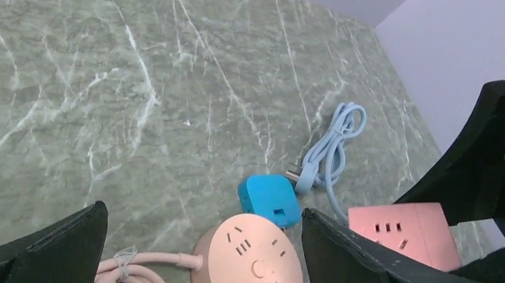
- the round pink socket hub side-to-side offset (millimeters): right 32
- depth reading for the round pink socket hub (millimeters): 286
